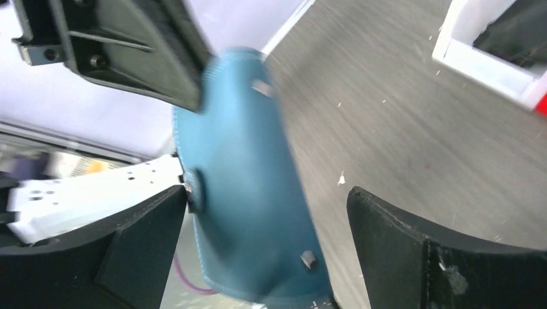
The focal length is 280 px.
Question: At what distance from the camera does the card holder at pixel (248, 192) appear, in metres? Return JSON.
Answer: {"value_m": 0.115}

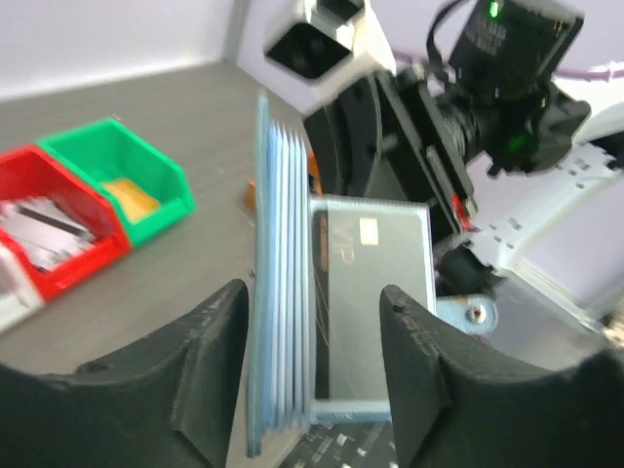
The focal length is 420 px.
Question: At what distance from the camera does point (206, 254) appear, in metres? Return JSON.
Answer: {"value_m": 0.614}

